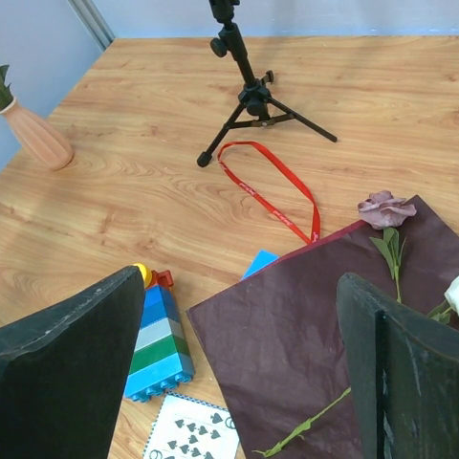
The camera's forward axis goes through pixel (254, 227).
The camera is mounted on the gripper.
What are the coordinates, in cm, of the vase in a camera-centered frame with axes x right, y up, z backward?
(-33.6, 13.8, -64.0)
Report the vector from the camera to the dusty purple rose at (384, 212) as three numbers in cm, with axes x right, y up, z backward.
(12.9, 1.4, -40.6)
